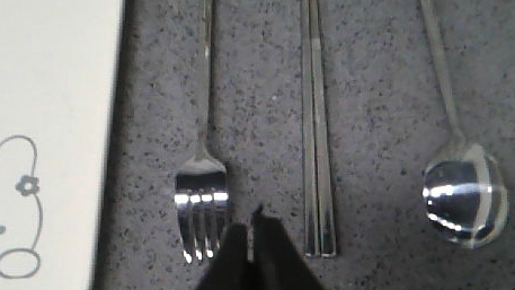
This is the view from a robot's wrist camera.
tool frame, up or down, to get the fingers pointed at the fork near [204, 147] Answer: In the gripper's own frame, pointing straight at the fork near [204, 147] requires the gripper to move down.
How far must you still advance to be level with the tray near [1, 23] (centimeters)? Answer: Around 21.6 centimeters to go.
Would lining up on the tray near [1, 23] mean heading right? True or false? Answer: False
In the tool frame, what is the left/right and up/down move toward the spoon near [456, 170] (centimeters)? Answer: Shift 9.5 centimeters to the right and 4.6 centimeters down.
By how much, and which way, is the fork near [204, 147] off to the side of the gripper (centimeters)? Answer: Maybe 2.4 centimeters to the left.
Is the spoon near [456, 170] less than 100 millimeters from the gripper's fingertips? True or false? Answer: False
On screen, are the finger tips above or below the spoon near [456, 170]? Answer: The finger tips appear below the spoon near [456, 170] in the camera image.
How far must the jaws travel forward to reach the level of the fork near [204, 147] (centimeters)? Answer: Something like 15.3 centimeters.
